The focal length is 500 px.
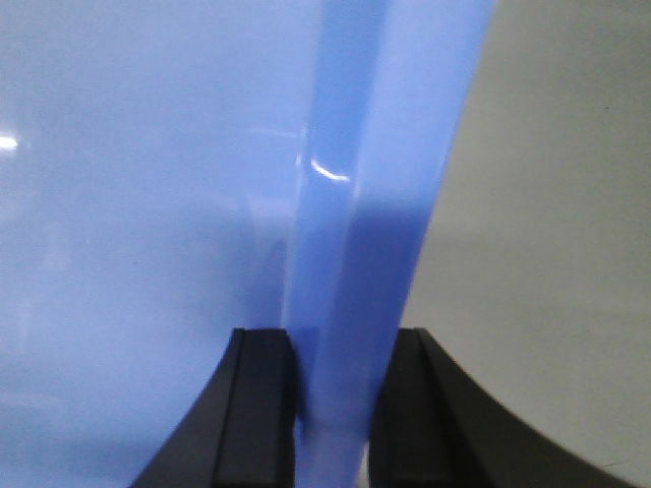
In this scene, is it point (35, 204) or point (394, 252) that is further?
point (35, 204)

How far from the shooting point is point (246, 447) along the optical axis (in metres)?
0.07

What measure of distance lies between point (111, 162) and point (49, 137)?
0.67 inches

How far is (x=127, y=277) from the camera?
149 mm

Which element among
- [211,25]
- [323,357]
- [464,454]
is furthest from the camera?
[211,25]

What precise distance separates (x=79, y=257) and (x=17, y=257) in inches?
0.70

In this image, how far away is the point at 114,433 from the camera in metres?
0.16

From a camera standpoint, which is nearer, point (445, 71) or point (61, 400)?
point (445, 71)

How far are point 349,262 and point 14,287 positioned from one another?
11.4 cm

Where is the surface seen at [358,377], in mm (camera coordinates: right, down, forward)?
(6, 26, 88)

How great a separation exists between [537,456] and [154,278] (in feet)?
0.38

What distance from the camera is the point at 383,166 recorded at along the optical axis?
0.08m

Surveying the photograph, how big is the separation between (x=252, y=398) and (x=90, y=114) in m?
0.09

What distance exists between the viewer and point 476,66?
0.35 m

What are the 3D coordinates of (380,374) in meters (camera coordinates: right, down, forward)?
(0.010, 0.026, 0.088)

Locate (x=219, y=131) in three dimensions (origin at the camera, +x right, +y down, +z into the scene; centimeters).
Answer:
(-2.8, -2.6, 13.6)

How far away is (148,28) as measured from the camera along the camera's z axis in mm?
128

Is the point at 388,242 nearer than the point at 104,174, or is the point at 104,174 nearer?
the point at 388,242

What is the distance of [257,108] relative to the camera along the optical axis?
134mm

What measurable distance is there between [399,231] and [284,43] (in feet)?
0.23

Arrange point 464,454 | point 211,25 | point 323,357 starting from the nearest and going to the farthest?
1. point 464,454
2. point 323,357
3. point 211,25

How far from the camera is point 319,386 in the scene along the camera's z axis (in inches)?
3.70

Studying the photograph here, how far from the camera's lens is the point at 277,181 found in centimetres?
14.0
